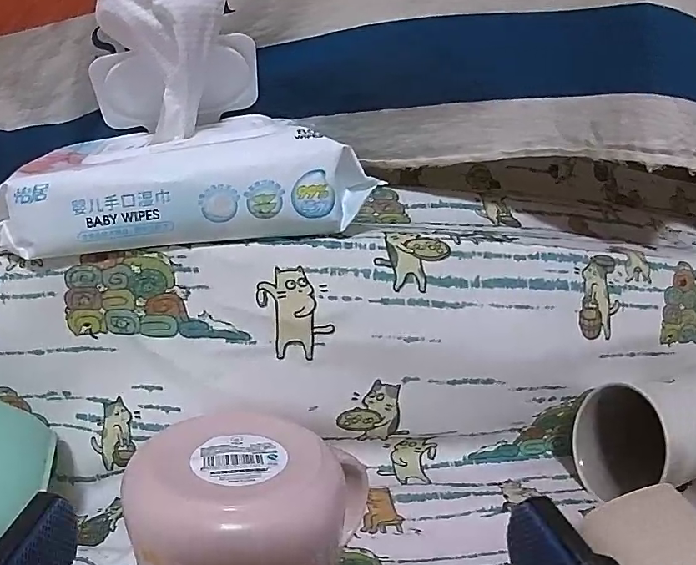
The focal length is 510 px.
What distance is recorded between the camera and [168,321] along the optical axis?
0.274 meters

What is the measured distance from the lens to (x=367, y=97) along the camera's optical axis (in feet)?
1.132

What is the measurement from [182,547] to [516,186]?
1.375ft

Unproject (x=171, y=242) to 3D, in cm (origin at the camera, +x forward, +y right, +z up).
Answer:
(26.6, -9.4, 2.3)

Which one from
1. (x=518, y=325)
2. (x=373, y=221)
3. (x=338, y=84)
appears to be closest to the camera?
(x=518, y=325)

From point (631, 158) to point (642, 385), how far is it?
0.144m

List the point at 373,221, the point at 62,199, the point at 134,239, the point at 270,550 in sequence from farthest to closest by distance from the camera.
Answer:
the point at 373,221 → the point at 134,239 → the point at 62,199 → the point at 270,550

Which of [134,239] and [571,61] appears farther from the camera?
[571,61]

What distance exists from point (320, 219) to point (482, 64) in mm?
169

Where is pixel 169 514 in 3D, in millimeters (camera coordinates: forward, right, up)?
(142, -55, -72)

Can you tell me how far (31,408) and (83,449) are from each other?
0.044 m

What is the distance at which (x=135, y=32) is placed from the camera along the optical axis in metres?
0.244

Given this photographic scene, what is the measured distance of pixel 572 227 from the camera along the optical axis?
1.287 feet

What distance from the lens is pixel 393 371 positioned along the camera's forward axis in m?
0.290

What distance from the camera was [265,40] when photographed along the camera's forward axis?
325 mm

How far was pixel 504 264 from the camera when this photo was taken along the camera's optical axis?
0.301 m

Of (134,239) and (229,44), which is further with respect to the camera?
(229,44)

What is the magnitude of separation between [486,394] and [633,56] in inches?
9.66

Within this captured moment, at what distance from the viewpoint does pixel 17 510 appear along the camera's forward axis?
0.705ft

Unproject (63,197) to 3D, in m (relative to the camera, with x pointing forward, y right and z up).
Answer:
(0.236, -0.145, 0.048)

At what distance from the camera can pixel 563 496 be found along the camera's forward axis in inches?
11.43

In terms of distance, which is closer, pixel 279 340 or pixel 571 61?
pixel 279 340

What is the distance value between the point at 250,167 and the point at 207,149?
26 millimetres
